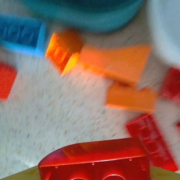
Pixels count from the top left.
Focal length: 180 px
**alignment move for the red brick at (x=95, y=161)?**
Left: 0.1 in / up: 0.9 in

